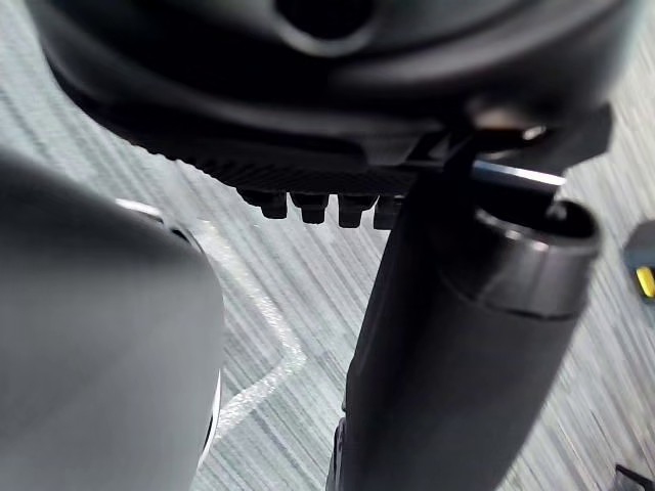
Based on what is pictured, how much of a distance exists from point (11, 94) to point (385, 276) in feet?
2.164

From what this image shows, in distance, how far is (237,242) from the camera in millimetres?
558

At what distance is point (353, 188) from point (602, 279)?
4.266 ft

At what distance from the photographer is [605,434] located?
0.974 m

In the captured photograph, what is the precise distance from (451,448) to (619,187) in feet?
4.958

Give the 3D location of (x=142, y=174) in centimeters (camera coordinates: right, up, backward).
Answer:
(-32.0, 14.2, -49.3)

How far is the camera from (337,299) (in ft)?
2.091

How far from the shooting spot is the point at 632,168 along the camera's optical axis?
1180 mm

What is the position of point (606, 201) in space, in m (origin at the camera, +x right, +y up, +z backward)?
(0.941, 0.216, -1.068)

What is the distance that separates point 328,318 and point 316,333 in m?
0.038

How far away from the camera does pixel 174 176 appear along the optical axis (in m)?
0.514

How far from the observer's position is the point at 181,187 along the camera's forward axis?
51.8 cm

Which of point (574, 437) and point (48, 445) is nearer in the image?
point (48, 445)

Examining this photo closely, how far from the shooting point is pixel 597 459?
3.106 ft

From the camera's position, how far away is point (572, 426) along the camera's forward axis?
909 millimetres

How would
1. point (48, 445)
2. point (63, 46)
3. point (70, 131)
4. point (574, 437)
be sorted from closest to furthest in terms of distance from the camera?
point (63, 46) < point (48, 445) < point (70, 131) < point (574, 437)

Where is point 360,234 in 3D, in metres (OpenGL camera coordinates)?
(0.045, 0.060, -0.669)

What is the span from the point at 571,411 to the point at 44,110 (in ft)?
4.607

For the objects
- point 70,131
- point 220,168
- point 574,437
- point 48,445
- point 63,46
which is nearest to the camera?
point 63,46

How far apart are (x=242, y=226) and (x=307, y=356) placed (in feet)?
0.928

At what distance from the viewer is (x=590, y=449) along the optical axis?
0.937 m

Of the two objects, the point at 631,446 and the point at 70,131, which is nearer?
the point at 70,131

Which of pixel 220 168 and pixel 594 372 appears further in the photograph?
pixel 594 372
